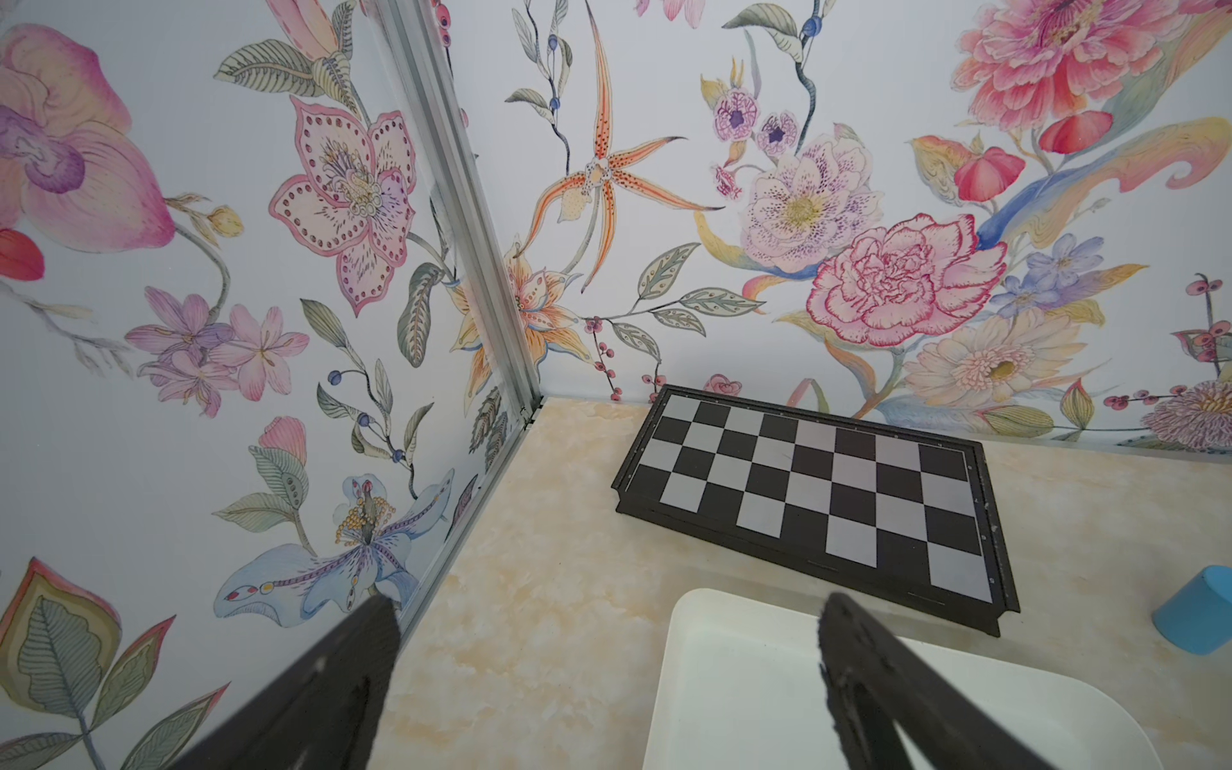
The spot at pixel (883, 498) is 3.6 cm above the table.
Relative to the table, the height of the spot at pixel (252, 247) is 29.5 cm.
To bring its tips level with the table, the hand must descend 27.5 cm.
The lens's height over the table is 37.2 cm.
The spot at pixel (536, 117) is 31.7 cm above the table.
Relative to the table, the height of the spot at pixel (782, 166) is 25.9 cm.
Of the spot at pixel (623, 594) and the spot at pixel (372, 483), the spot at pixel (623, 594) is lower.
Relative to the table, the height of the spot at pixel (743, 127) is 29.2 cm.
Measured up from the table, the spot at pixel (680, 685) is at 0.0 cm.
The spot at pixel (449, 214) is 24.6 cm above the table.
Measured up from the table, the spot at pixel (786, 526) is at 3.7 cm.
